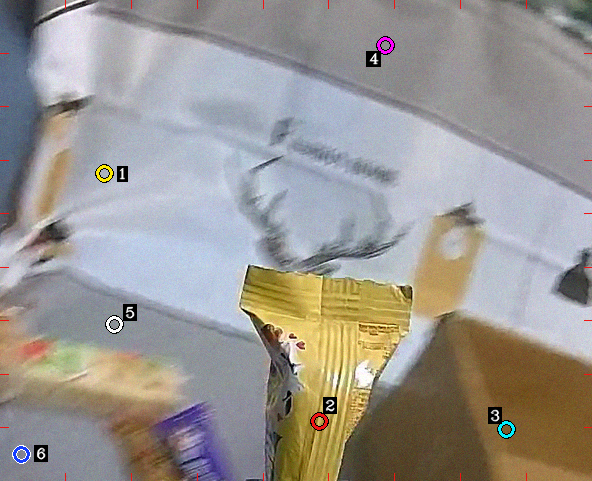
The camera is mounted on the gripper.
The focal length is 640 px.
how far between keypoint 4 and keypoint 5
approx. 0.372 meters
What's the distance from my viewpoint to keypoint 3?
approx. 0.455 meters
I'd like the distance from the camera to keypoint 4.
approx. 0.610 meters
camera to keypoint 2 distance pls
approx. 0.123 meters
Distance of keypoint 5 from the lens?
approx. 0.466 meters
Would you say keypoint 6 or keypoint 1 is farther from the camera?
keypoint 1
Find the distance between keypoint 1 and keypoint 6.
approx. 0.315 meters
